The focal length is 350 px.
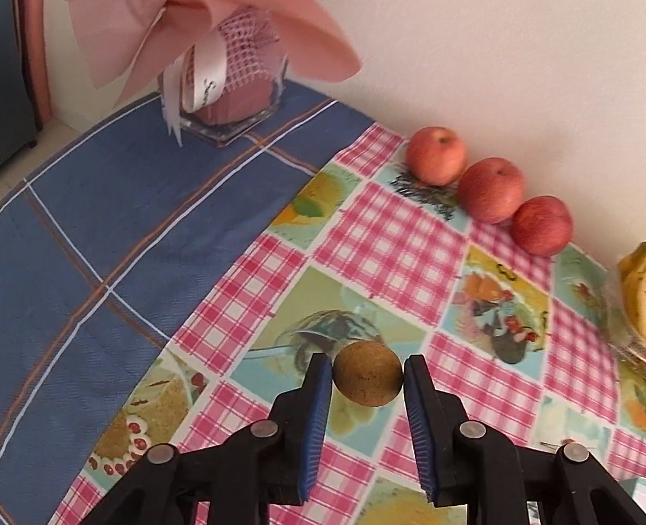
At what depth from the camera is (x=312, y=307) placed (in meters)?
0.269

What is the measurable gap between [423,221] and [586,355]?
9.41 inches

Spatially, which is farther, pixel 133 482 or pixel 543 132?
pixel 543 132

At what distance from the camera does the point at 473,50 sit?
0.329 metres

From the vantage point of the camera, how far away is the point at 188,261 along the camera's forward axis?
271 mm

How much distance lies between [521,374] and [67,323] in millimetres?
389

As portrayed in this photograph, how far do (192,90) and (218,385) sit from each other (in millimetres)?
225

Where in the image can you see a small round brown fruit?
(368, 373)

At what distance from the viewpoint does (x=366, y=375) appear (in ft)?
0.391

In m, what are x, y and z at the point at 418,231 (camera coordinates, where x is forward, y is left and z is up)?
(0.332, -0.094, 0.031)

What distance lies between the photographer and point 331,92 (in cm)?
45.7

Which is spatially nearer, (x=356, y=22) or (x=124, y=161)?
(x=124, y=161)

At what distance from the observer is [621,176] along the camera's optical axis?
309mm

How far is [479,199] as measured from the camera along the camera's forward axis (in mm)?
350

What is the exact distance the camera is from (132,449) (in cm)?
18.1

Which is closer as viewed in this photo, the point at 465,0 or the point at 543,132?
the point at 465,0

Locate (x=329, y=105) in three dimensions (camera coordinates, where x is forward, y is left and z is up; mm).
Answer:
(447, -4, 218)

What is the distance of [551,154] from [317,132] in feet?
0.977
